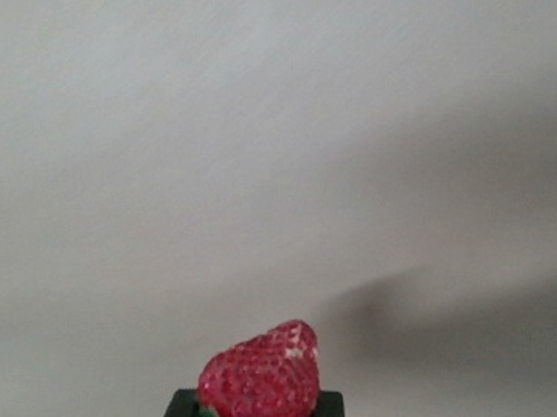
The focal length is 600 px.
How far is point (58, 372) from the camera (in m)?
0.25
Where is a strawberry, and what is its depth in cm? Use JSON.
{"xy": [259, 385], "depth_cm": 14.0}
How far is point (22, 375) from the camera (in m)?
0.25
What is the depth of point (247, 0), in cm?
20.1
